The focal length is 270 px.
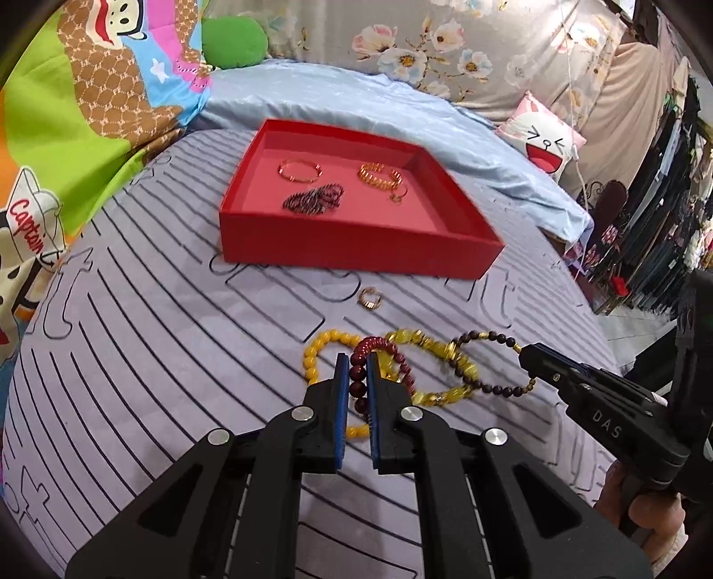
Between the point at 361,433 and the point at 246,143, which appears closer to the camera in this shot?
the point at 361,433

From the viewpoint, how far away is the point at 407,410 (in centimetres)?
7.7

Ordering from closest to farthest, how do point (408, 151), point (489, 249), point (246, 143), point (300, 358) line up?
1. point (300, 358)
2. point (489, 249)
3. point (246, 143)
4. point (408, 151)

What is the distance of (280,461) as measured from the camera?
0.057 m

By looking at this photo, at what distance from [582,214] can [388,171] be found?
0.779m

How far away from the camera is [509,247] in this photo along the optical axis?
335 millimetres

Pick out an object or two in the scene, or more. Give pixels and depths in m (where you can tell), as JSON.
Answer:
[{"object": "chain bracelet", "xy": [379, 174]}, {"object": "coiled bead string", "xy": [314, 200]}, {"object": "bedspread", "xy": [147, 356], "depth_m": 0.132}, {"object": "red tray", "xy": [356, 242], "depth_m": 0.199}, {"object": "pillow", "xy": [541, 142], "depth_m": 0.878}, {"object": "ring", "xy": [370, 298]}]

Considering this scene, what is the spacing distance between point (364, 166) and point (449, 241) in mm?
209

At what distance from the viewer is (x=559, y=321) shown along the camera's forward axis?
0.863ft

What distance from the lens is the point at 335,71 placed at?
34.12 inches

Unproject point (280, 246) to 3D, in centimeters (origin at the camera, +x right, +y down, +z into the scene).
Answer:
(-5.4, -3.1, 19.1)

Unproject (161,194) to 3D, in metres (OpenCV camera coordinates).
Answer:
(-0.209, -0.102, 0.227)

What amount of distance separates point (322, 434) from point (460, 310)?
0.190 m

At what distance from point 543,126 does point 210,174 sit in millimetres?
1313

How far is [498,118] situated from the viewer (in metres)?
1.031

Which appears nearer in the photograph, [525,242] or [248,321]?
[248,321]

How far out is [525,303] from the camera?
0.265 metres

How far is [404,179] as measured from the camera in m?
0.377
